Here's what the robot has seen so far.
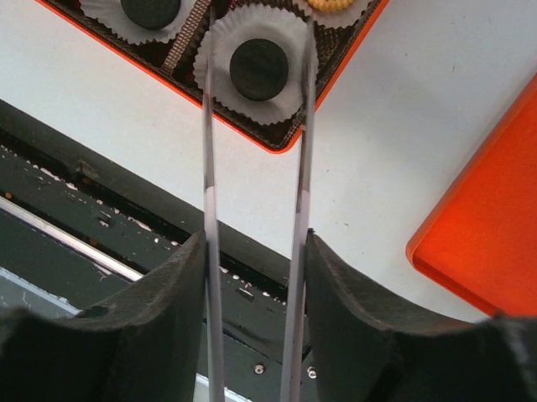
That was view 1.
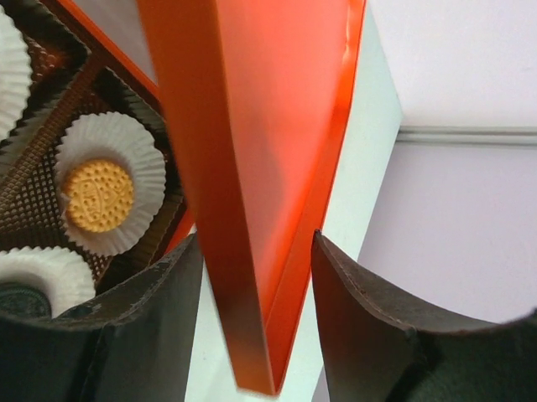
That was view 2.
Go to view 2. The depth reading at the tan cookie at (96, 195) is 239 mm.
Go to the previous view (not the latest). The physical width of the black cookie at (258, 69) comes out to 46 mm.
